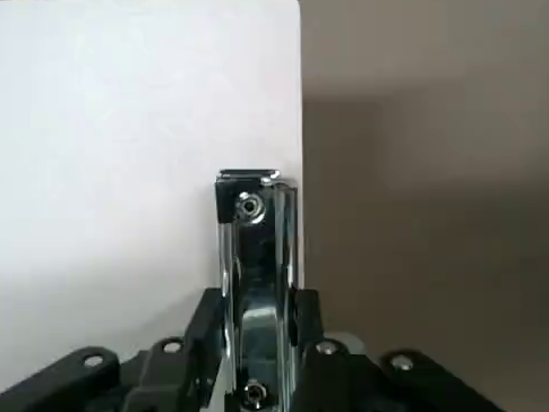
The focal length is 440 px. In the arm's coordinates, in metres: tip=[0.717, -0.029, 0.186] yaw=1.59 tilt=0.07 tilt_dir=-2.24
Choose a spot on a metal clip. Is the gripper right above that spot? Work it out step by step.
Metal clip: pixel (255, 200)
Spot straight below the gripper: (262, 312)
Error right in the image ≈ -0.001 m
Error up in the image ≈ 0.042 m
Image right, in the arm's axes = (cos(yaw), sin(yaw)) = (cos(1.59), sin(1.59)) = (-0.019, 1.000)
Image up, in the arm's axes = (-sin(yaw), cos(yaw)) = (-1.000, -0.019)
Move = error right × image right + error up × image up = -0.001 × (-0.019, 1.000) + 0.042 × (-1.000, -0.019) = (-0.042, -0.002) m
Target = tip + move = (0.717, -0.029) + (-0.042, -0.002) = (0.675, -0.031) m
Distance to move = √((-0.042)² + (-0.002)²) = 0.042 m
Lined up (within 0.02 m)? 0.042 ≥ 0.02, so no
